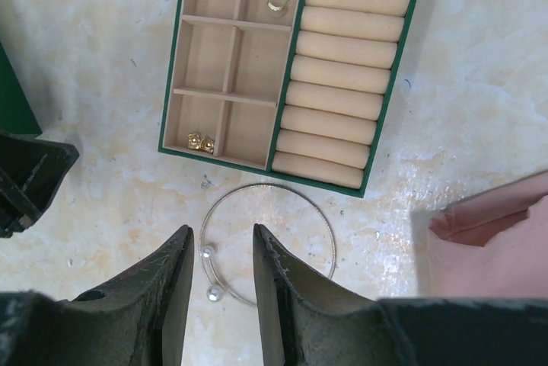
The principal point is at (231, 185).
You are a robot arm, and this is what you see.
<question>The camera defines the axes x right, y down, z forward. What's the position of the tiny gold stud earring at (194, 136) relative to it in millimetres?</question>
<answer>-30, -38, 263</answer>
